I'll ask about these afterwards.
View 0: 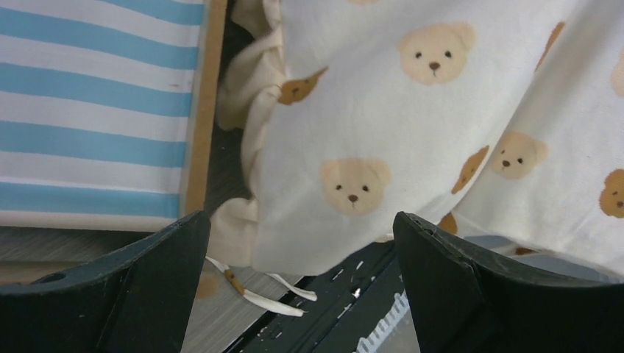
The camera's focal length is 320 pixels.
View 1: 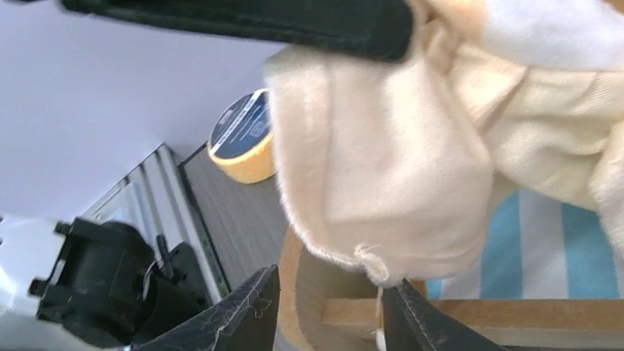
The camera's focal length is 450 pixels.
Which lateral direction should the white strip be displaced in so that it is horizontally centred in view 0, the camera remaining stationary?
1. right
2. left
1
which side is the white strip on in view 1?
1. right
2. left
1
